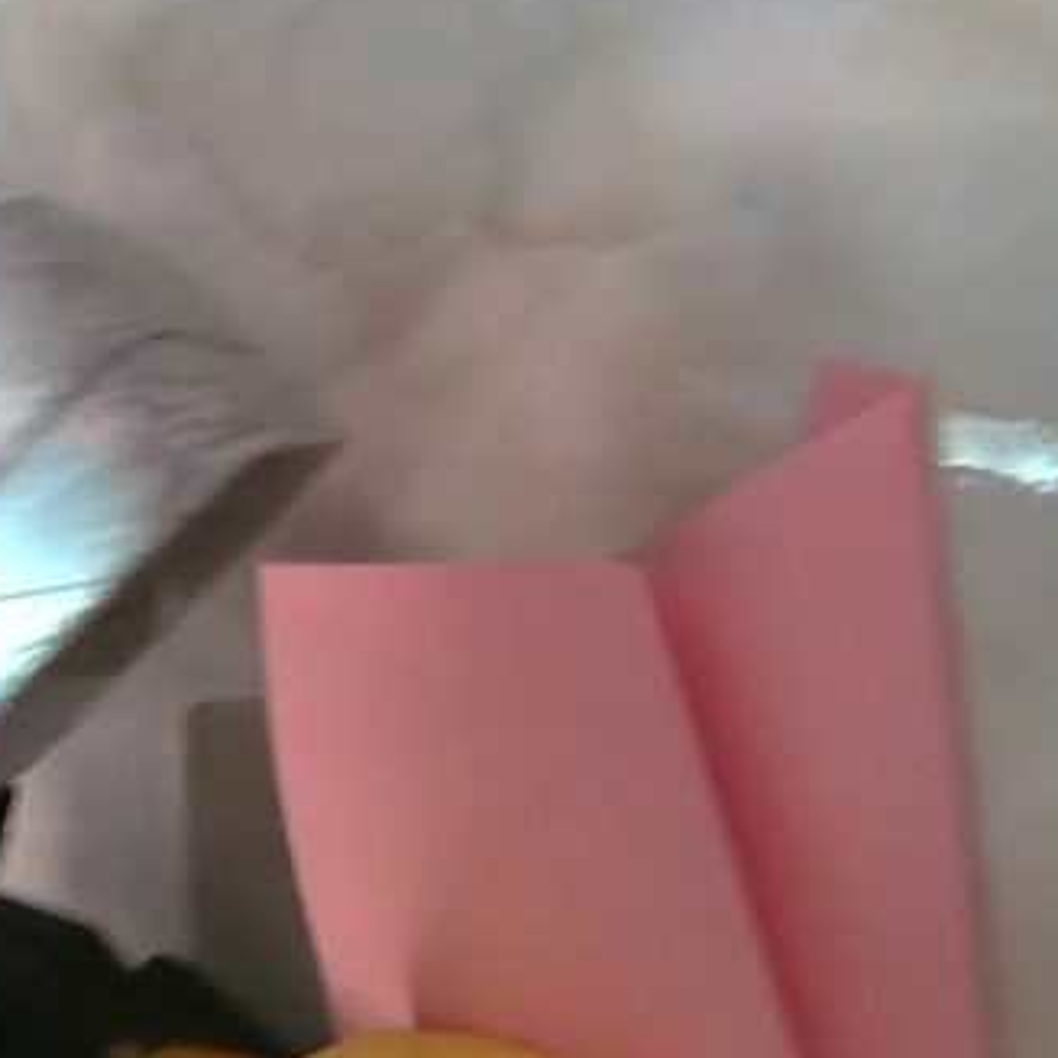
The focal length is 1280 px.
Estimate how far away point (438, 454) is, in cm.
12.2
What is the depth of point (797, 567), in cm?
9.6
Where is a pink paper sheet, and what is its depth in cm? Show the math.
Position in the image: (574, 778)
Endpoints: (306, 905), (965, 831)
Apparent size = √((965 − 306)² + (905 − 831)²) = 663 px
True size ≈ 4.8 cm
Depth = focal length × true size ÷ apparent size = 1280 × 4.8 ÷ 663 = 9.3 cm
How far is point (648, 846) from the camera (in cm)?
9.2
